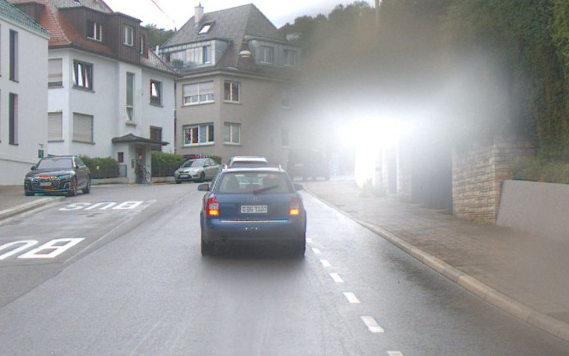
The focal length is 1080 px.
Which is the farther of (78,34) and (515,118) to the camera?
(78,34)

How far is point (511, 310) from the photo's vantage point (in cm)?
1147

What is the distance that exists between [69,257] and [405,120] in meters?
19.5

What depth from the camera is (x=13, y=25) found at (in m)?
51.0

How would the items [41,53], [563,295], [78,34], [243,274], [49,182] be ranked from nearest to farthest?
[563,295] → [243,274] → [49,182] → [41,53] → [78,34]

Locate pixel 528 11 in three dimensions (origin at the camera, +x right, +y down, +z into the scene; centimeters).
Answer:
(448, -293, 1989)

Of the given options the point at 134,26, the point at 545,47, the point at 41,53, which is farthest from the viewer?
the point at 134,26

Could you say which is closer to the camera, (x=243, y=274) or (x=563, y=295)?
(x=563, y=295)

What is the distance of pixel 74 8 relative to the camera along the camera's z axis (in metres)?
66.1

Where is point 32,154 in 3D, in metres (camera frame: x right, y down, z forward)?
(-12.53, -1.13, 53.39)

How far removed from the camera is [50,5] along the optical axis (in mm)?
65317

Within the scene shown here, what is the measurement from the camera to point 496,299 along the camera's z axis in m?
12.1

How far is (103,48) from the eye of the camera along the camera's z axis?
219 feet

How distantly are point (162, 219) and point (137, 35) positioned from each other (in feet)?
151

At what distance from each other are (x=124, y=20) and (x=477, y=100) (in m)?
48.0

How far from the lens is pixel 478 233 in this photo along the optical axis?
64.8 feet

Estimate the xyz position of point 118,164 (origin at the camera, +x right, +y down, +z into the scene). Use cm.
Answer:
(-1033, -82, 6693)

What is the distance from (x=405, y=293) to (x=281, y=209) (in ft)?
13.8

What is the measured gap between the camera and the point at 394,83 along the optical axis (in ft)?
109

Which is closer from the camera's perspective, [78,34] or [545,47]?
[545,47]

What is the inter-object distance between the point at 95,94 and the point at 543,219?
161 ft

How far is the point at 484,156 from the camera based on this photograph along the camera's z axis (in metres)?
23.7

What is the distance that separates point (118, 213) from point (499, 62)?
450 inches
